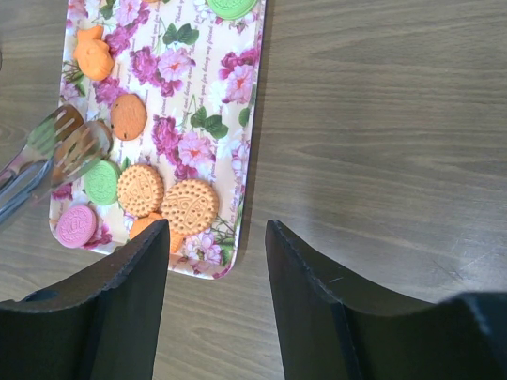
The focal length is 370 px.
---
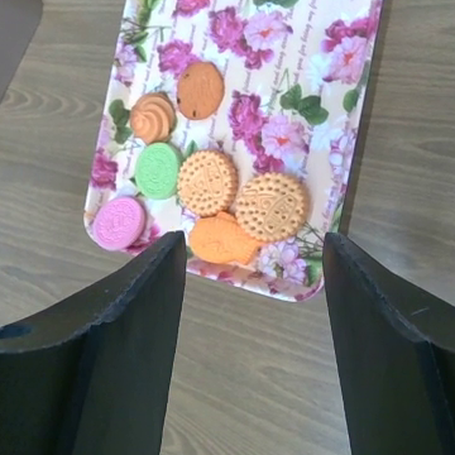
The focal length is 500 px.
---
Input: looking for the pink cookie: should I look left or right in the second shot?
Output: Left
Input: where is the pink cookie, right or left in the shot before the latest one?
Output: Left
